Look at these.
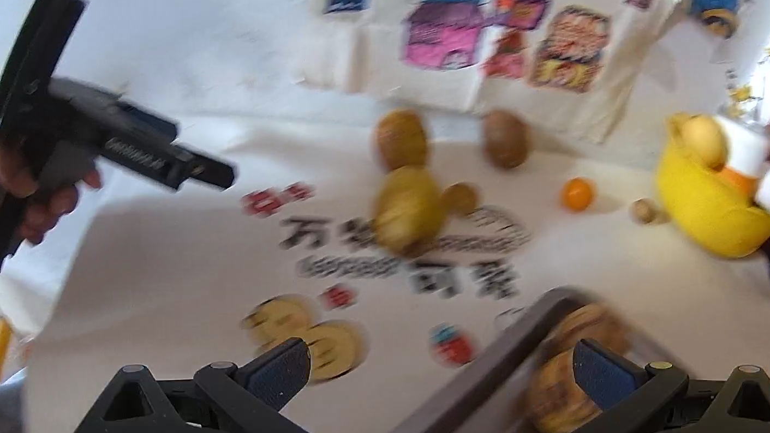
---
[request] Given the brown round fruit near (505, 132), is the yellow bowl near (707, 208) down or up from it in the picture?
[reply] down
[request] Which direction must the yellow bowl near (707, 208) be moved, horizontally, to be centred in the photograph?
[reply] left
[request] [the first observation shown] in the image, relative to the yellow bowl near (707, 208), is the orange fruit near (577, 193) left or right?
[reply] left
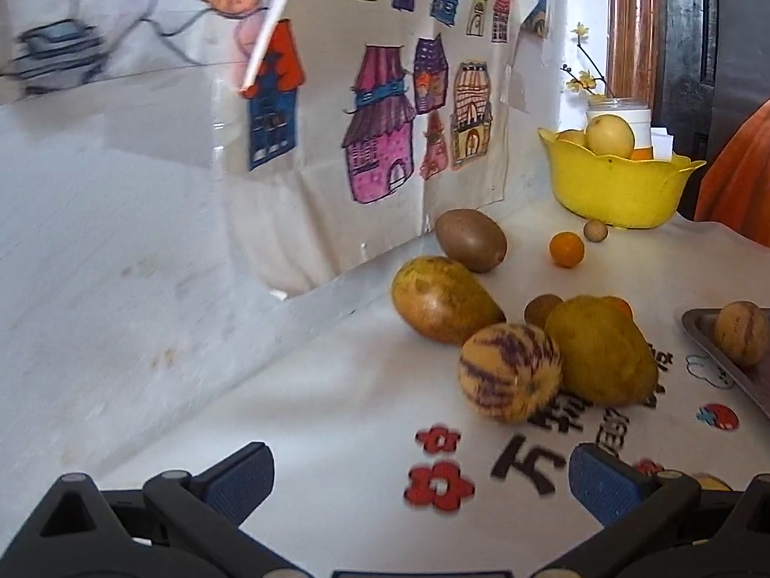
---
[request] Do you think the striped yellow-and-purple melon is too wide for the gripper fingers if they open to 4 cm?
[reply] yes
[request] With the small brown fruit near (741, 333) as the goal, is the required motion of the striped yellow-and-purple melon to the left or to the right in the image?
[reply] right
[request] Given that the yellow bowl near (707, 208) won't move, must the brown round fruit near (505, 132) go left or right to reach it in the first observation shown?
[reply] right
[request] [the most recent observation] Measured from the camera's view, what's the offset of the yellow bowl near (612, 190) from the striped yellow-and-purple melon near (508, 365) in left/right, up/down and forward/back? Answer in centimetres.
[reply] 18.0 right, 18.2 up, 27.0 forward
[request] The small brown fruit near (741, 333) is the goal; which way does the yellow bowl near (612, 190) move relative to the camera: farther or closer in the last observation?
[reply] closer
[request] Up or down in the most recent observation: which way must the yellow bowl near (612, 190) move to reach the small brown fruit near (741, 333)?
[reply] down
